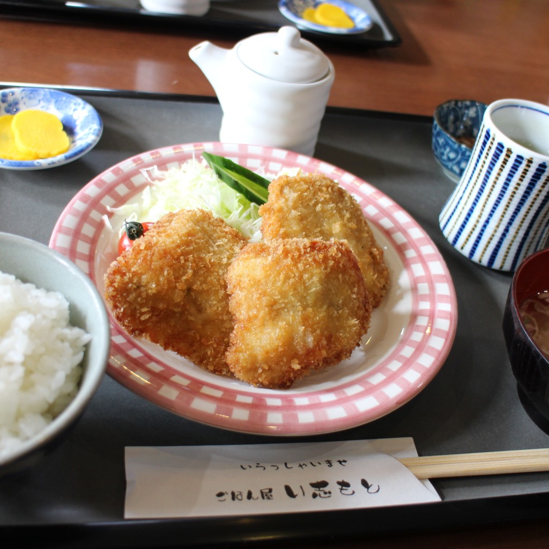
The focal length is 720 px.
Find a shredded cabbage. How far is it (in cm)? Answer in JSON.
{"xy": [190, 197], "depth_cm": 47.7}
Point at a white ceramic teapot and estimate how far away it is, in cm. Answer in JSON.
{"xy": [269, 89], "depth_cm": 48.0}
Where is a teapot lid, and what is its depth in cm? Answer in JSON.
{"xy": [283, 57], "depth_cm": 48.1}
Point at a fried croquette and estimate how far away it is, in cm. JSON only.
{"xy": [178, 285], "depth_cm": 39.0}
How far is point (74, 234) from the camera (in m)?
0.410
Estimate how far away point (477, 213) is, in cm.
47.8
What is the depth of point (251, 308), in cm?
38.2
